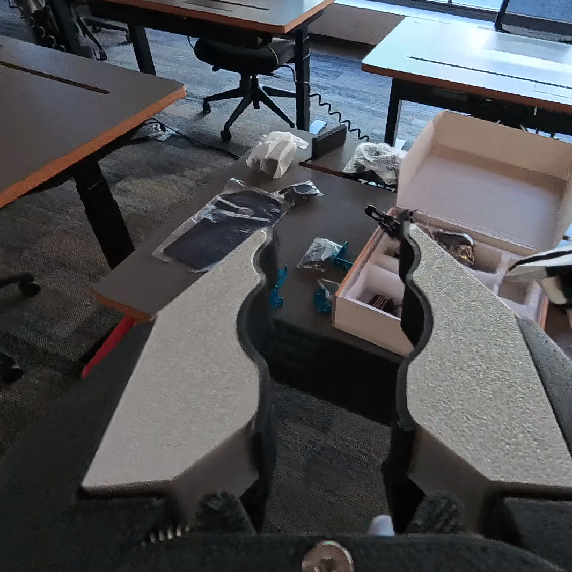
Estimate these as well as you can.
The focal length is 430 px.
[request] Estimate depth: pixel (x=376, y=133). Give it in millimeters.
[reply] 2648 millimeters.
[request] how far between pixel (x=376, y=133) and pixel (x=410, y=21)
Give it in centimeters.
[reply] 68.0 centimeters.
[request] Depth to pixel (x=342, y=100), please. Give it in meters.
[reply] 2.960 meters.
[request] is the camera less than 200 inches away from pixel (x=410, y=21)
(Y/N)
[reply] Y.
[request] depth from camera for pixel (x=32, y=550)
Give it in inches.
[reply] 2.5 inches.
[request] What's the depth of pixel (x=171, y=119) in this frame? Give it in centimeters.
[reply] 279.2 centimeters.
